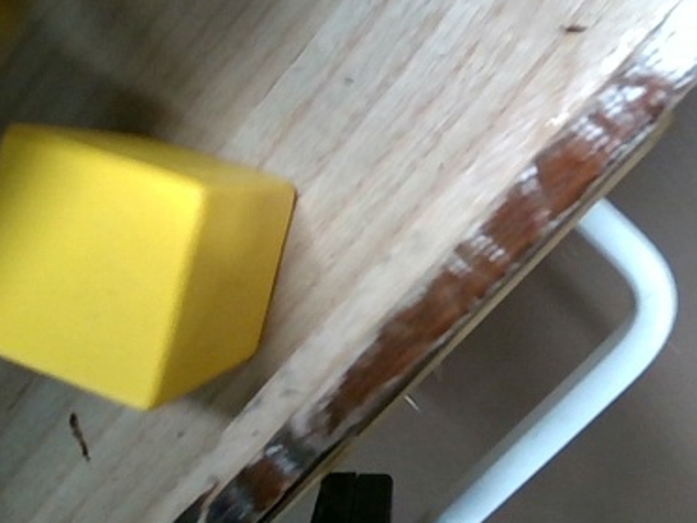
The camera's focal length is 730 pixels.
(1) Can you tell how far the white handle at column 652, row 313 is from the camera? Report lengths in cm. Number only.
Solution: 15.0
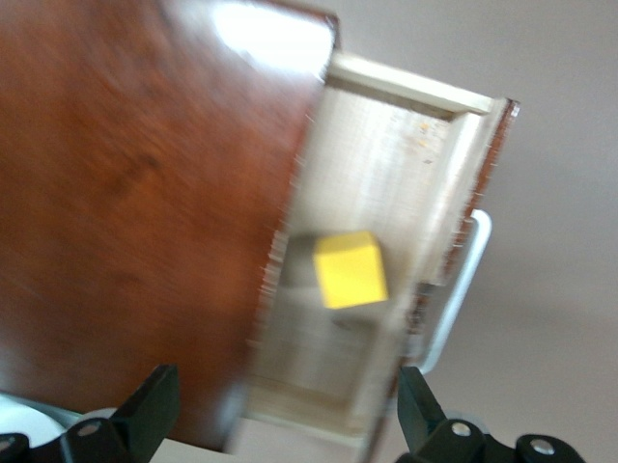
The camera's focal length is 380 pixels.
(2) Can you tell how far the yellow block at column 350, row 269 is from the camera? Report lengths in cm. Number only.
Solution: 30.5
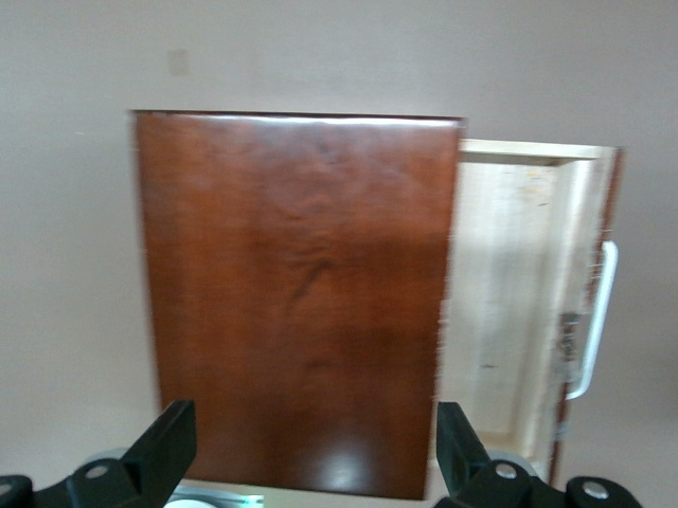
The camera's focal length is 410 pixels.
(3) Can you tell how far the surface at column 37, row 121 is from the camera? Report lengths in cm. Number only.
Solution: 54.3
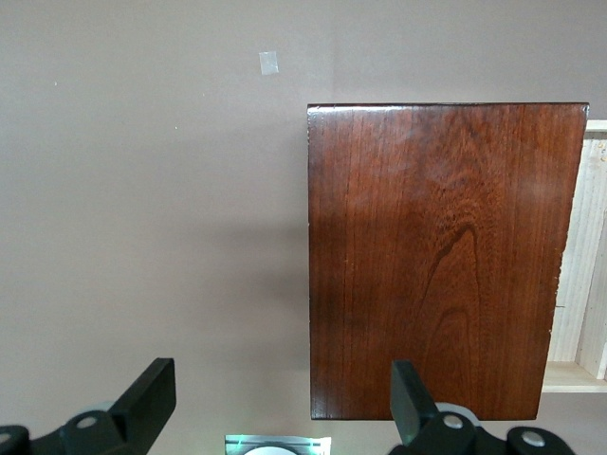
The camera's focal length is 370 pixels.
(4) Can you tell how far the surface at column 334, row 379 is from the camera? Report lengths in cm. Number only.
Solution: 40.6
